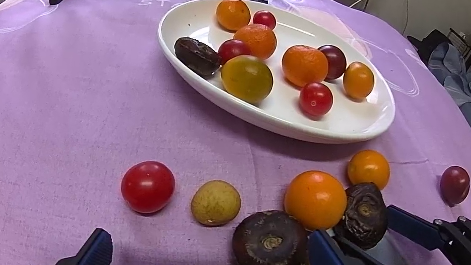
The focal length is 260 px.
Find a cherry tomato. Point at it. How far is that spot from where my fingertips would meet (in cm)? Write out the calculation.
Where the fingertips would meet: pixel (208, 230), depth ~ 13.1 cm
Cherry tomato: pixel (148, 185), depth ~ 13.7 cm
Forward = object depth - fingertip depth = 13.7 - 13.1 = 0.6 cm
Right of the fingertips ~ -3.2 cm
Down from the fingertips ~ -2.2 cm
Total distance = sqrt(forward**2 + right**2 + down**2) = sqrt(0.6**2 + (-3.2)**2 + (-2.2)**2) = 3.9 cm
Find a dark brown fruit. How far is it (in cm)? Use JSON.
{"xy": [268, 241], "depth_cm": 13.2}
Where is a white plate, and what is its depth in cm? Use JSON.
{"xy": [351, 120], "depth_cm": 22.8}
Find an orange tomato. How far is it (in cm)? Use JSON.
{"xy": [315, 199], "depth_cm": 14.1}
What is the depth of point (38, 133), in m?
0.164
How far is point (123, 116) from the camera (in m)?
0.188
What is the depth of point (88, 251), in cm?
9.3
